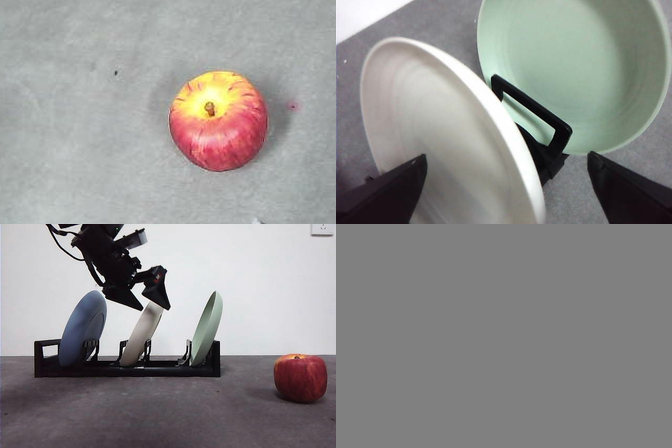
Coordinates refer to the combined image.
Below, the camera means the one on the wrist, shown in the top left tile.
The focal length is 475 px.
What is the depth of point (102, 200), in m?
0.404
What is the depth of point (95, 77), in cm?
45.4
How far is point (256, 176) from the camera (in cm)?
37.6
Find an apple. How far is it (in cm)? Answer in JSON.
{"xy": [218, 121], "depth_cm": 33.6}
